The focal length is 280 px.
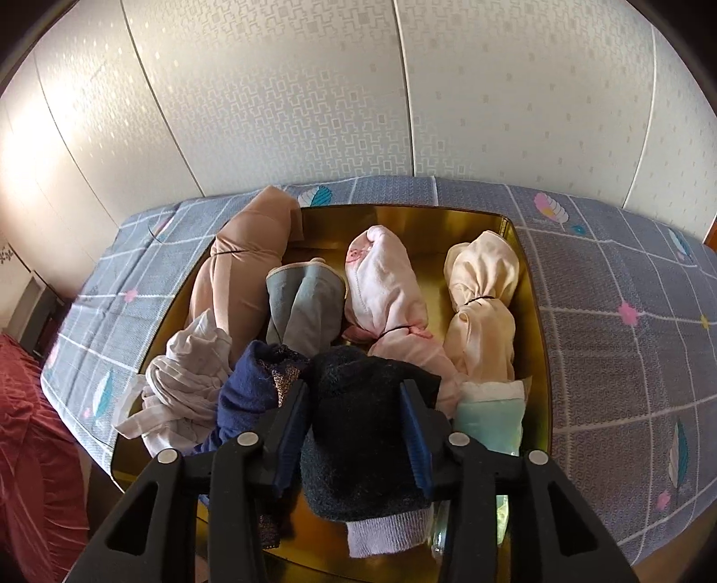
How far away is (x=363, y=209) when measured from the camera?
0.212m

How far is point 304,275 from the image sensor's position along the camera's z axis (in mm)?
173

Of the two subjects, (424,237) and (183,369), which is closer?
(183,369)

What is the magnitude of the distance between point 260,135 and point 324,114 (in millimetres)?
97

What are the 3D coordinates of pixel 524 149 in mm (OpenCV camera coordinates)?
(220, -203, 251)

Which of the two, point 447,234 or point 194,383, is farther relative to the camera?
point 447,234

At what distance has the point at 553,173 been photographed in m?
0.260

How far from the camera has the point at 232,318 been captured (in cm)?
17.2

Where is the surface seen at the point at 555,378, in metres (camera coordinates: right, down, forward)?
(0.127, 0.042, 0.132)

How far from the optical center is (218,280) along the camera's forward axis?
182 mm

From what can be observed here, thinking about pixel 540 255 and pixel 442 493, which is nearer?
pixel 442 493

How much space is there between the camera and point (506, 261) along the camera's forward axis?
147 mm

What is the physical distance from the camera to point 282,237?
21.8cm

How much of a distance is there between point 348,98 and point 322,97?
33 millimetres

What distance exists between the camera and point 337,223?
22.7 centimetres

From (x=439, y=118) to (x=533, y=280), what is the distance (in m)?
0.222

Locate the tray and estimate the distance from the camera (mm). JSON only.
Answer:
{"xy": [535, 314], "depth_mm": 129}
